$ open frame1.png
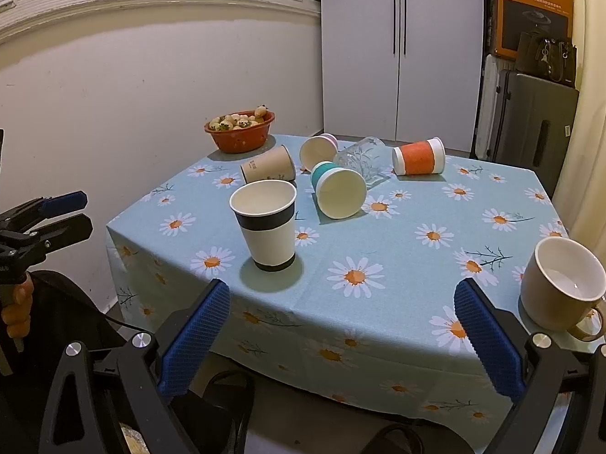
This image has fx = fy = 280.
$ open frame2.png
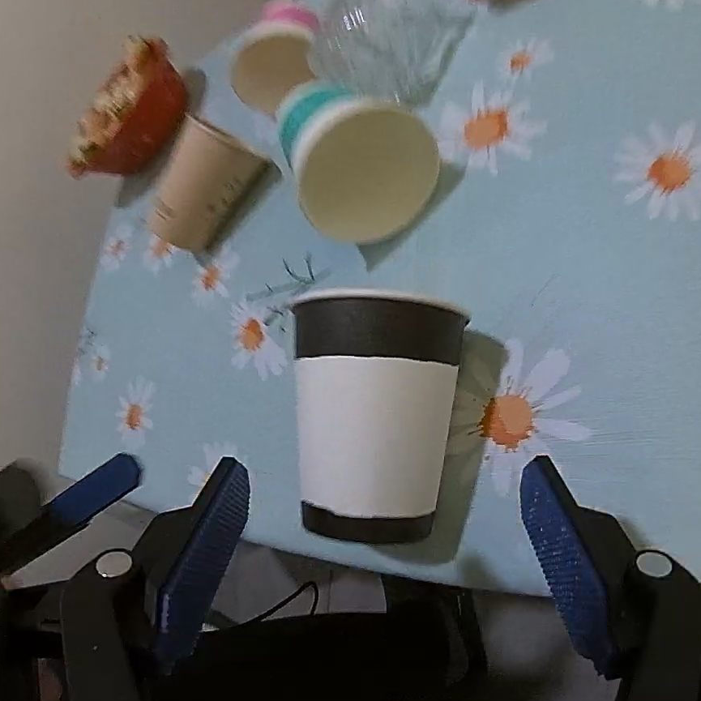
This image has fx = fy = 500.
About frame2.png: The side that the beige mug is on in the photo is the left.
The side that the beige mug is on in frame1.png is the right.
